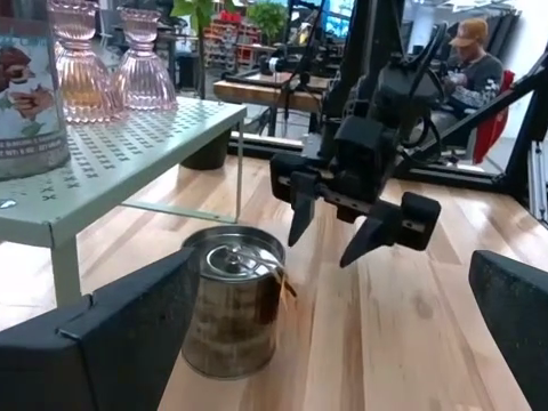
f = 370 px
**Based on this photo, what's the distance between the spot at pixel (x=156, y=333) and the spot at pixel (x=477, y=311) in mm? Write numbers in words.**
three hundred eighty-six millimetres

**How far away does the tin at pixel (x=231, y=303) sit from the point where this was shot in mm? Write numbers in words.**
two hundred forty-four millimetres

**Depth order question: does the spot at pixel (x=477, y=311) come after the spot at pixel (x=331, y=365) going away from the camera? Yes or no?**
yes

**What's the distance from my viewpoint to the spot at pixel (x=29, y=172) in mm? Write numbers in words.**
two hundred eleven millimetres

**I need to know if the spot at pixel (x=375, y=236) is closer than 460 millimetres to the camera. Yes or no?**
yes

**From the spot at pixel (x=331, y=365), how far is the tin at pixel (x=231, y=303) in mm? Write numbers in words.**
one hundred twelve millimetres

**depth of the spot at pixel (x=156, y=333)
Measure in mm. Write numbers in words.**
eighty-five millimetres

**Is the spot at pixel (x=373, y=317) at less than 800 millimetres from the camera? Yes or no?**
yes

